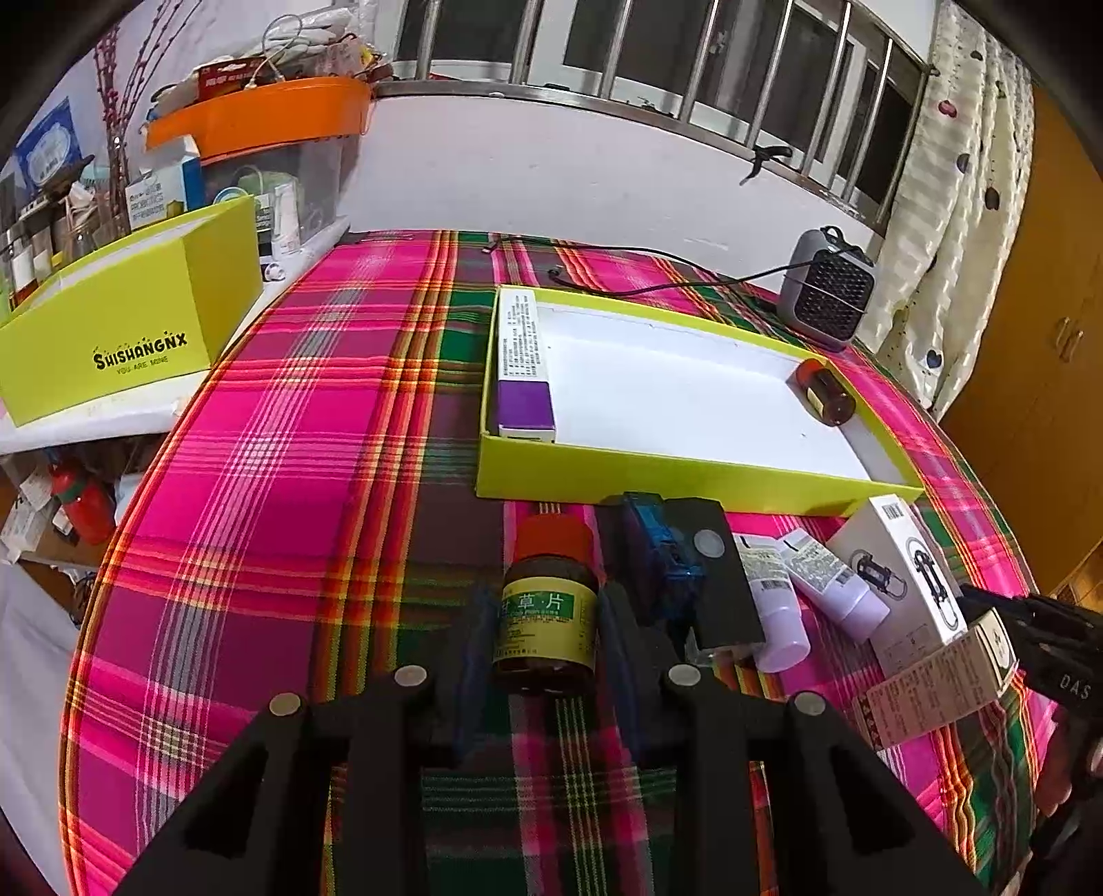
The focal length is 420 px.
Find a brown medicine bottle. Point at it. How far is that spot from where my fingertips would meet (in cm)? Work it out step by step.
Where the fingertips would meet: pixel (545, 593), depth: about 13.1 cm
Brown medicine bottle: pixel (549, 592), depth: about 10.6 cm
Forward = object depth - fingertip depth = 10.6 - 13.1 = -2.5 cm
Right of the fingertips: about 0.1 cm
Down from the fingertips: about -0.7 cm
Straight-line distance = sqrt(forward^2 + right^2 + down^2) = sqrt((-2.5)^2 + 0.1^2 + (-0.7)^2) = 2.6 cm
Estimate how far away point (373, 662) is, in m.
0.124
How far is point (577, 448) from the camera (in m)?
0.156
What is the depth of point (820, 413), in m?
0.276
